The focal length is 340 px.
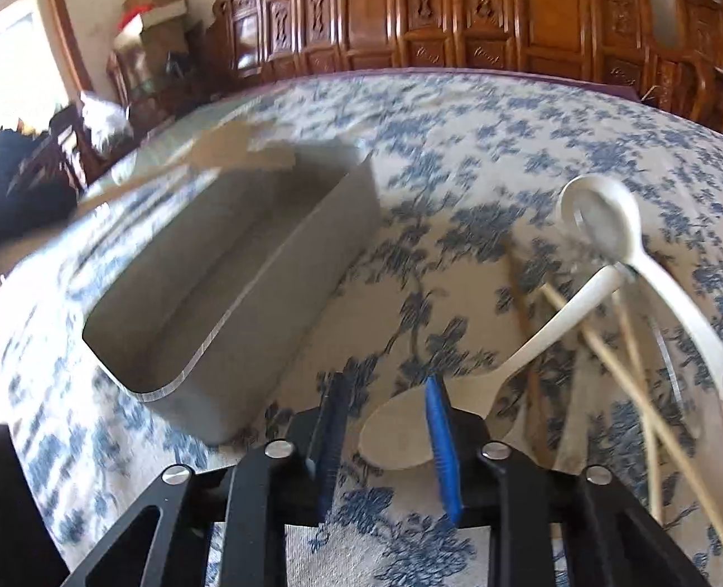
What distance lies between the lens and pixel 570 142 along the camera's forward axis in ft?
0.956

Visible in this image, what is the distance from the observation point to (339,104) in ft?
1.612

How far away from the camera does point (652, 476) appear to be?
9.2 centimetres

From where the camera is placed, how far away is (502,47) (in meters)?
0.886

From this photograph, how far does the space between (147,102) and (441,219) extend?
1881 millimetres

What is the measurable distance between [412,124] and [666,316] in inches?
13.32

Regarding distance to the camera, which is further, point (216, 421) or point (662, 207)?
point (662, 207)

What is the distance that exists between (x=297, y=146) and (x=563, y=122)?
0.317 metres

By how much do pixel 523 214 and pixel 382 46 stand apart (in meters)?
1.267

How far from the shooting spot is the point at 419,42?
3.351 ft

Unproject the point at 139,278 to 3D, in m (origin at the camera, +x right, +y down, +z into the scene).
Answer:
(-0.154, -0.011, 0.202)

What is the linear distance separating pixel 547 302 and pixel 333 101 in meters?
0.495

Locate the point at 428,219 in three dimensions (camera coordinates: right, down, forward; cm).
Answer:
(4.7, -5.3, 23.9)

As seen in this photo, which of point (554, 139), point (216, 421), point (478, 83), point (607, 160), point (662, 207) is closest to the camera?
point (216, 421)

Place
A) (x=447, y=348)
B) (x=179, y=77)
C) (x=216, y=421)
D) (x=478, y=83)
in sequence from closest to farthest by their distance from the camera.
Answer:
(x=216, y=421), (x=447, y=348), (x=478, y=83), (x=179, y=77)

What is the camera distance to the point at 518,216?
0.224 meters

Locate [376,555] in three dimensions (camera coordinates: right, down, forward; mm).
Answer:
(4, 104, 108)

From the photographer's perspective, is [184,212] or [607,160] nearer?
[184,212]

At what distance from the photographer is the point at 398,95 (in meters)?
0.468

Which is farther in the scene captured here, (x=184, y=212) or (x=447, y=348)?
(x=184, y=212)

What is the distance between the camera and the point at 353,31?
1110mm

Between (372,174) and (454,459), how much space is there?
0.190 metres

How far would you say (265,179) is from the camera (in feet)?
0.922
